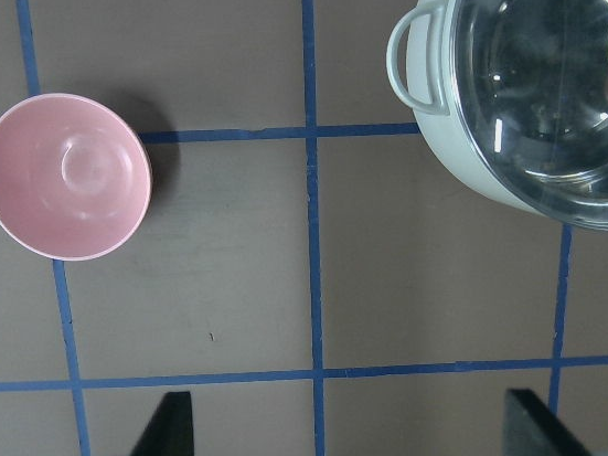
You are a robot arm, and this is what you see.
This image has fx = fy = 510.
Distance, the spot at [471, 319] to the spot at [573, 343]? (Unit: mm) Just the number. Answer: 107
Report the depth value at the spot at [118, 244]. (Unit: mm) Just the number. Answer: 418
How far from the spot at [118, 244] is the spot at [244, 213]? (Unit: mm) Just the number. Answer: 114
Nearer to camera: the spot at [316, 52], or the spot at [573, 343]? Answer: spot at [316, 52]
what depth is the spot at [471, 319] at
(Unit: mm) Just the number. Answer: 500
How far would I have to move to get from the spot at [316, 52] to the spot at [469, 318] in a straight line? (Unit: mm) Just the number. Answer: 291
